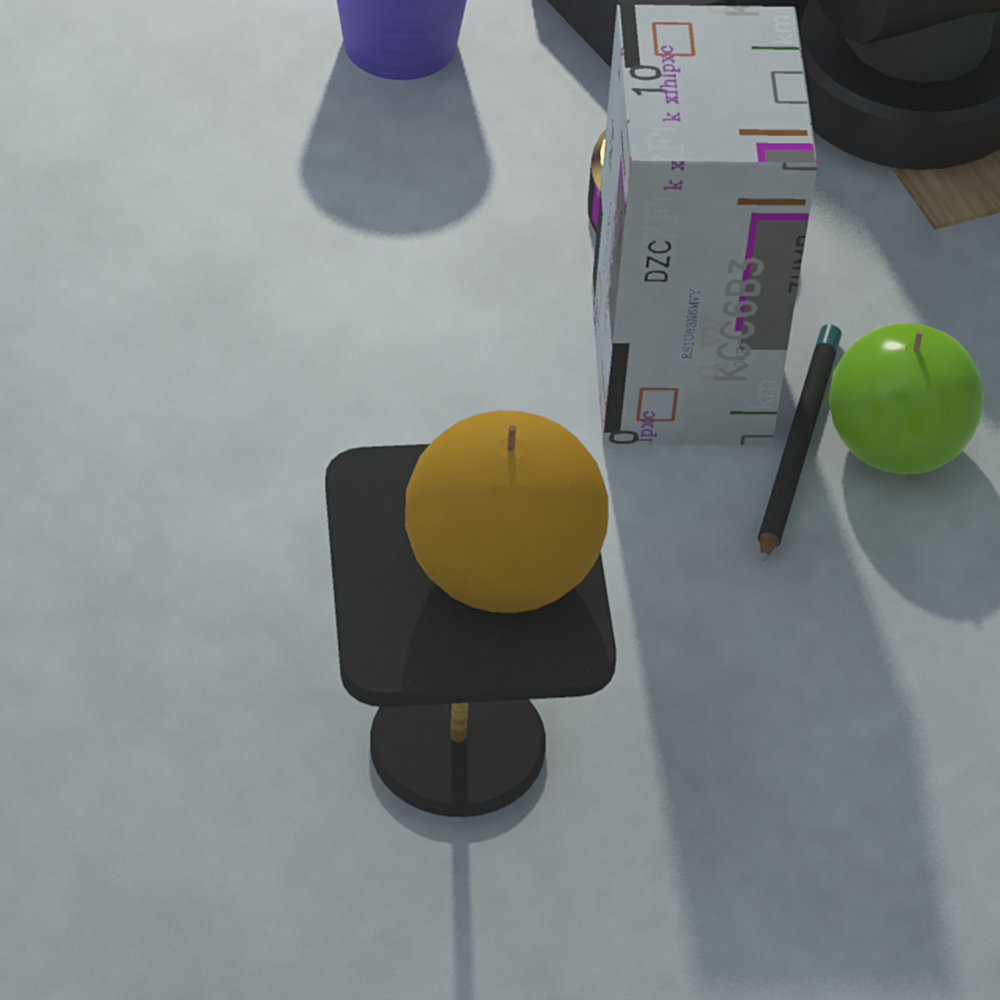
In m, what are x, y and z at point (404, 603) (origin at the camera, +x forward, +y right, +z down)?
(1.076, -0.033, 0.036)

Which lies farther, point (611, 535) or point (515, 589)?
point (611, 535)

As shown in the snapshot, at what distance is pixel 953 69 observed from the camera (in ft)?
4.519

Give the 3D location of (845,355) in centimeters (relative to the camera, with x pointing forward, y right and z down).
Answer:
(125.9, 14.1, -5.9)

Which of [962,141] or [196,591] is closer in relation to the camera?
[196,591]

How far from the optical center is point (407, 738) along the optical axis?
116.5 cm

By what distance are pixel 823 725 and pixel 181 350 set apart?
1.055ft

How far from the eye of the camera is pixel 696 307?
121.9 cm

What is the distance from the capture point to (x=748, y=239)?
1.192 m

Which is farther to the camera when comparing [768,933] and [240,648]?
[240,648]

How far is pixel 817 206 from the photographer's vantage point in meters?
1.379

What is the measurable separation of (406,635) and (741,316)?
236 millimetres

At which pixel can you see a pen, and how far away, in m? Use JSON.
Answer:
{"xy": [798, 439], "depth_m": 1.273}

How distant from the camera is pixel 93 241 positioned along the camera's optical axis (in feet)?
4.413

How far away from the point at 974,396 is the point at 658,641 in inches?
6.52

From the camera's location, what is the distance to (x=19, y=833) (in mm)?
1139

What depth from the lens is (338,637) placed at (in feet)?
3.496

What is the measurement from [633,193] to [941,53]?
25.8cm
